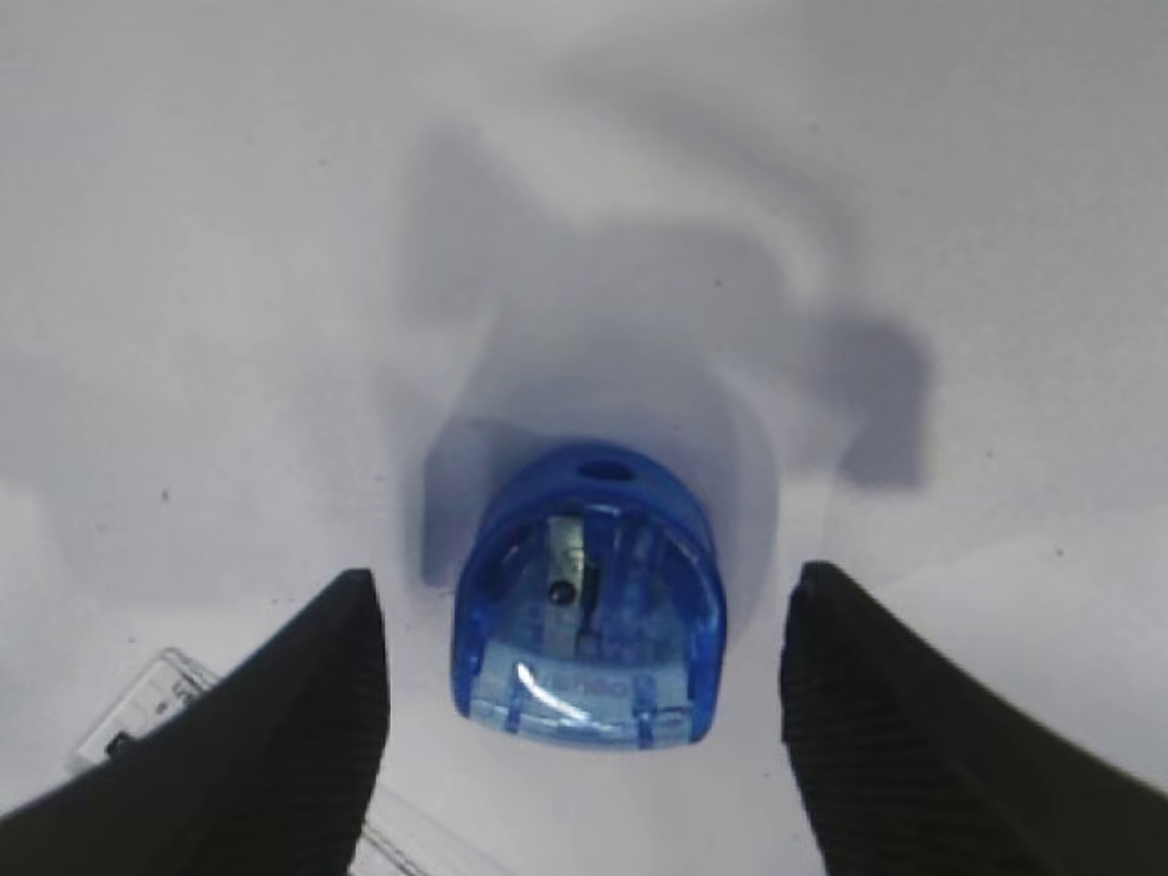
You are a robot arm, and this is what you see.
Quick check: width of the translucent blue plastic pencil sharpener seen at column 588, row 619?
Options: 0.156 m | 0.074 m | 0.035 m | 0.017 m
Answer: 0.035 m
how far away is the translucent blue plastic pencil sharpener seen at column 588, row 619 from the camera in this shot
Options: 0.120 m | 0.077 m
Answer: 0.120 m
